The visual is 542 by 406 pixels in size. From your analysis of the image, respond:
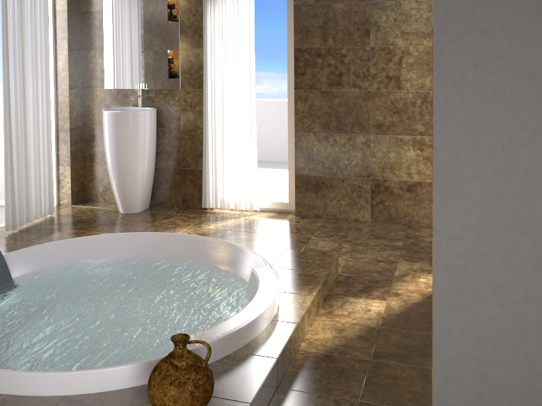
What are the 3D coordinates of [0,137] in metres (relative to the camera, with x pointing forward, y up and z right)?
(5.57, 0.61, -2.51)

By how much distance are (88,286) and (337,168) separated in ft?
7.44

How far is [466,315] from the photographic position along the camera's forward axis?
107 centimetres

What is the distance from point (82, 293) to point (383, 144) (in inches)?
101

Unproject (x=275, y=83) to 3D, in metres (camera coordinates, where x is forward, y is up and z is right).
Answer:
(19.90, 3.97, 0.16)

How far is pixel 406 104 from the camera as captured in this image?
472cm

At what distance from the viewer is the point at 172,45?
518cm

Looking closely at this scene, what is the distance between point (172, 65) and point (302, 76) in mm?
1198

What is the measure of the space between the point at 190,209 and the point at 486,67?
4.63m

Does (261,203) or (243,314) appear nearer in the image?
(243,314)

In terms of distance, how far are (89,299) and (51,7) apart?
3.06 meters

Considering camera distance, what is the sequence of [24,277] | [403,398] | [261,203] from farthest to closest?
[261,203]
[24,277]
[403,398]

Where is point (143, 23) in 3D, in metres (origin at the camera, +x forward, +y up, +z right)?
(5.21, 1.60, -1.15)

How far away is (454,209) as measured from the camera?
1032mm

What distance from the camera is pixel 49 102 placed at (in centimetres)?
510

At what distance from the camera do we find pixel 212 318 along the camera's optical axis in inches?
124

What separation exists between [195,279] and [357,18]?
243cm

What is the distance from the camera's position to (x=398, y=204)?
4.93 metres

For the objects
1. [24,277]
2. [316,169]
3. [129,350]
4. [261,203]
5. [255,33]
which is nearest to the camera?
[129,350]

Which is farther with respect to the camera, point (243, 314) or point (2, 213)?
point (2, 213)

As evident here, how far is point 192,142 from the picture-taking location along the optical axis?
5.35 m

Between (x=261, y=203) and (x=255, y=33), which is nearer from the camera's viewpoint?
(x=261, y=203)

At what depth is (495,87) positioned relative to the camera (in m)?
0.96
